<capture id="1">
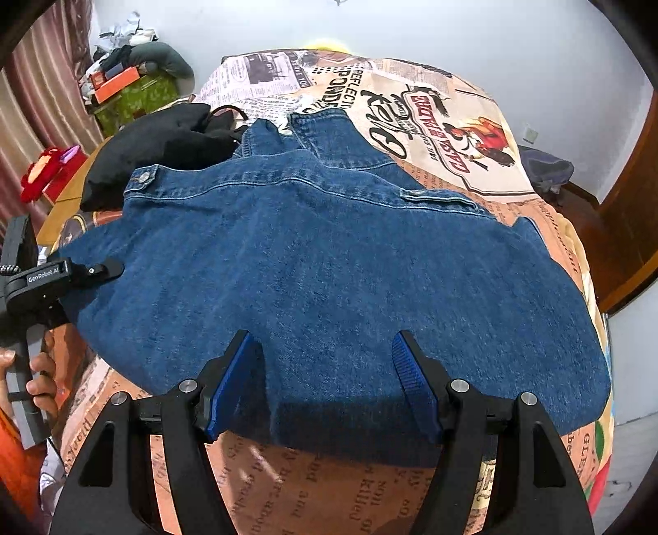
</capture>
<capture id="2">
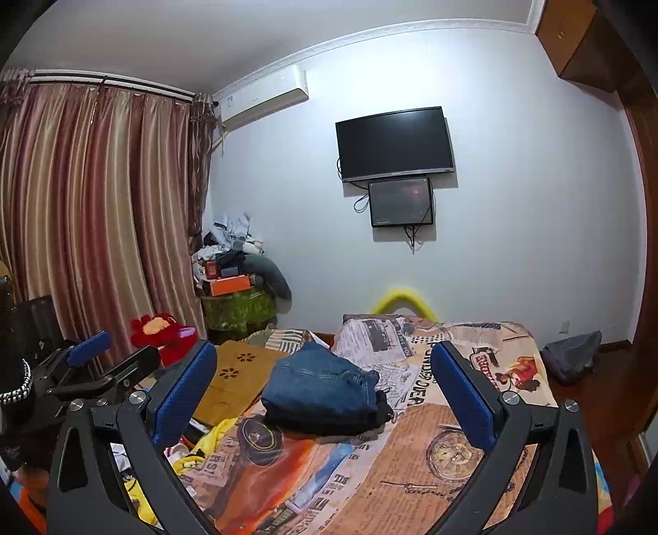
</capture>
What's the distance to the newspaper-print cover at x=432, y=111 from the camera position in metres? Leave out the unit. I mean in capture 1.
0.403
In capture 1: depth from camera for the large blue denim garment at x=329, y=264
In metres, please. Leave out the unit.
0.149
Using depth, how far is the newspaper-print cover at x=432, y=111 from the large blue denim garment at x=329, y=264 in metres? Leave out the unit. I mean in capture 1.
0.464
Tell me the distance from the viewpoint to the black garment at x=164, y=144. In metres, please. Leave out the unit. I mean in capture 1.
0.226
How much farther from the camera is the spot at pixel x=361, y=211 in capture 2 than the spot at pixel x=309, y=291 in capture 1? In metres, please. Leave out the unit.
1.492
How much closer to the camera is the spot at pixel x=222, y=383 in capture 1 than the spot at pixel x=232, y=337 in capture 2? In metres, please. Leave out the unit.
1.689
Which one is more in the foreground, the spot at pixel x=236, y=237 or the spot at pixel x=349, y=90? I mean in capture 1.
spot at pixel x=236, y=237
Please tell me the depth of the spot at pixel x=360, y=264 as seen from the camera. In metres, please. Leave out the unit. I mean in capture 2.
1.707
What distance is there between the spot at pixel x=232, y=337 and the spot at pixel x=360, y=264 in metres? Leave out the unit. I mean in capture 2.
1.065
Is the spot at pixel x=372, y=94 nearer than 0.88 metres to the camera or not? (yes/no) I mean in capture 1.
Yes
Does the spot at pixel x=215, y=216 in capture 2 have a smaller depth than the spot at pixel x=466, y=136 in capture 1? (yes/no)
No
